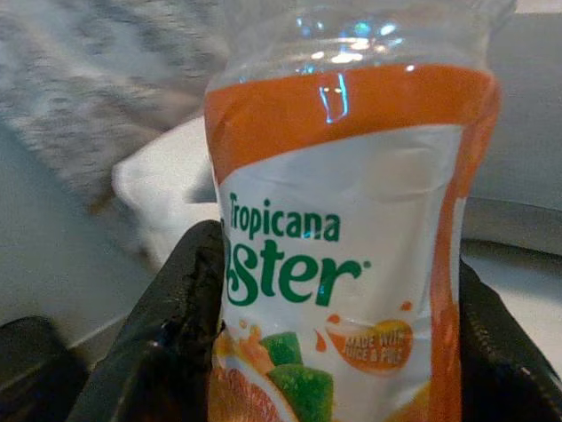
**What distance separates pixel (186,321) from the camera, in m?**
0.063 m.

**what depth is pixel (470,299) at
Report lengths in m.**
0.068 m.

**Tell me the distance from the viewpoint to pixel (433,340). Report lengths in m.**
0.061 m.

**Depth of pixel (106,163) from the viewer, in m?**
0.644 m.

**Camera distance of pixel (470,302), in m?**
0.068 m.

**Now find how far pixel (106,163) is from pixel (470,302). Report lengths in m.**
0.680 m.

